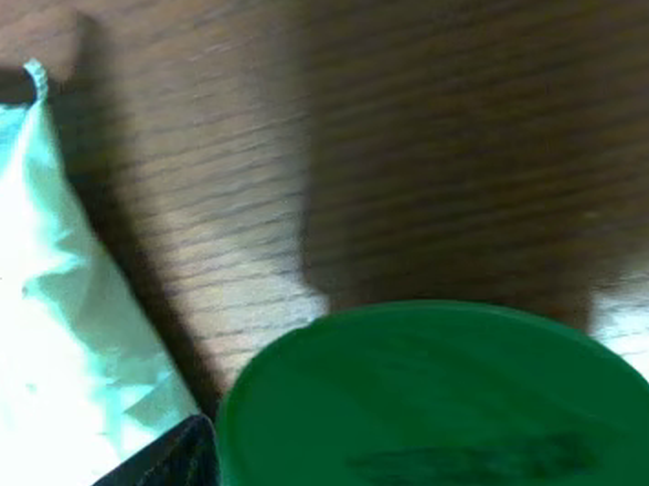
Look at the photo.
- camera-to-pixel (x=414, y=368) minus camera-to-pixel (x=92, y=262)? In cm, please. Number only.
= -3.0
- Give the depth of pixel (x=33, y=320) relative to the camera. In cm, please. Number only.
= 11.1
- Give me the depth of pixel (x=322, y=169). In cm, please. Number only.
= 11.7
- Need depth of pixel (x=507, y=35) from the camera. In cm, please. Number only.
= 10.0
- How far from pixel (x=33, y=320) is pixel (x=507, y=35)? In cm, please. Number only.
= 9.5
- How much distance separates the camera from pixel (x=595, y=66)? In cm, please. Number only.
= 9.7
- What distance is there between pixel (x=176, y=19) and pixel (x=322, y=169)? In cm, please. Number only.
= 3.9
